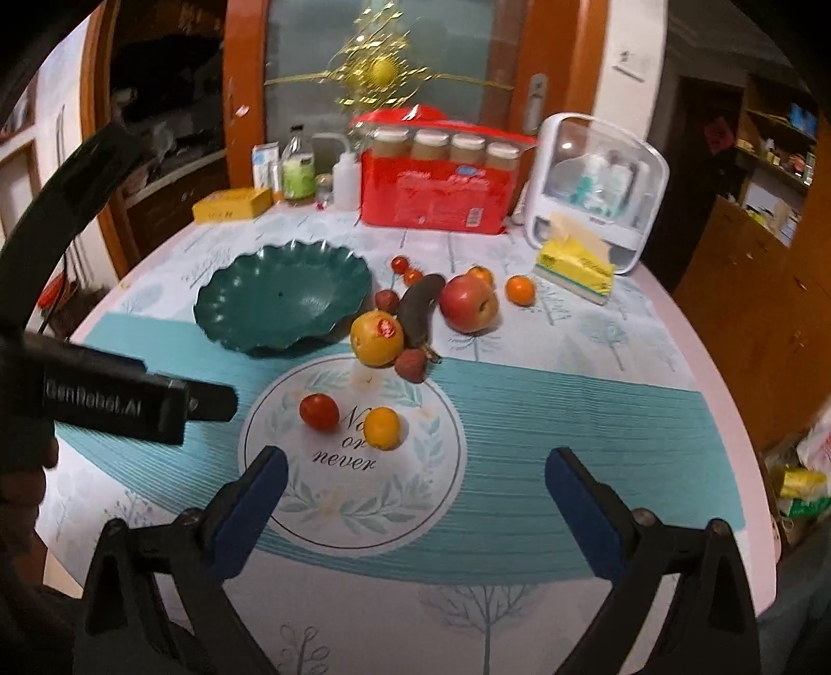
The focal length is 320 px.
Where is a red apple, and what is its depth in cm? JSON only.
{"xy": [468, 303], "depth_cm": 33.7}
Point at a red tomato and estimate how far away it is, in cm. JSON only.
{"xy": [318, 408], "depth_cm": 25.6}
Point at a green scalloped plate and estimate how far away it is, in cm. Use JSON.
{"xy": [272, 298], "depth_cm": 38.1}
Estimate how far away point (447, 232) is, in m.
0.577
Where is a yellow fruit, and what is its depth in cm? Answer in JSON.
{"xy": [376, 336], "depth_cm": 29.4}
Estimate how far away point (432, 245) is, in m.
0.532
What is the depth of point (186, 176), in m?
1.122
